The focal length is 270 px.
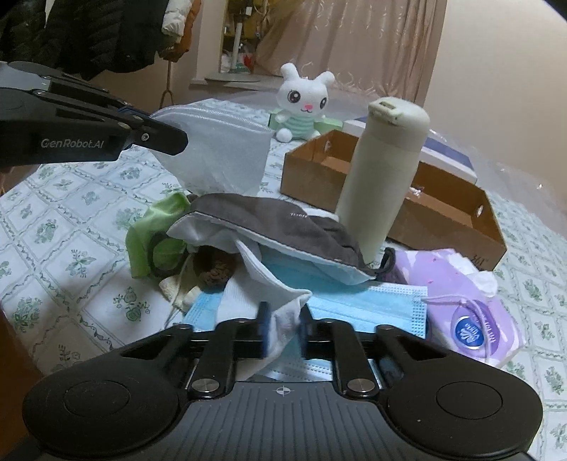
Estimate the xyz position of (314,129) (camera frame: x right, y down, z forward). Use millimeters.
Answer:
(75, -278, 597)

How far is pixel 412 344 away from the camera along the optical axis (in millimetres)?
80

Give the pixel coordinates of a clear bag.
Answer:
[220, 149]

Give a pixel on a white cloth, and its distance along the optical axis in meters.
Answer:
(255,284), 0.173 meters

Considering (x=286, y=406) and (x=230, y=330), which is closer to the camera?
(x=286, y=406)

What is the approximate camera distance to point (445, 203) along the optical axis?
45.7 centimetres

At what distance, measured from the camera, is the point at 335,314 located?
0.577 feet

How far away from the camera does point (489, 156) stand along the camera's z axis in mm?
1055

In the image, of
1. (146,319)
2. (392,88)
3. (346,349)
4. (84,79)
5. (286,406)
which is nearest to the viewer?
(286,406)

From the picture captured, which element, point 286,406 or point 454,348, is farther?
point 454,348

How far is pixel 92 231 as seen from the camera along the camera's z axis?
26.6 centimetres

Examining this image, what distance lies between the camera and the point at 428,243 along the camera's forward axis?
31.3cm

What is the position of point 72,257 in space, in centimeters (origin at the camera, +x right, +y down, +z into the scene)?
(-24.3, 1.5, 23.3)

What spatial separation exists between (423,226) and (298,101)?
0.385 m

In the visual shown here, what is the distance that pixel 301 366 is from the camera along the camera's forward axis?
0.151m

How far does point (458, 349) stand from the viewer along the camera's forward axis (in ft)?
0.467

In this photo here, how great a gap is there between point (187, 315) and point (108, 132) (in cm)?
13.9

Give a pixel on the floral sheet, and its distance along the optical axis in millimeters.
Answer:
[71, 227], 265 millimeters

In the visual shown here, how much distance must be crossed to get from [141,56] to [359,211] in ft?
3.565

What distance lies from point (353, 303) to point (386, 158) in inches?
5.21
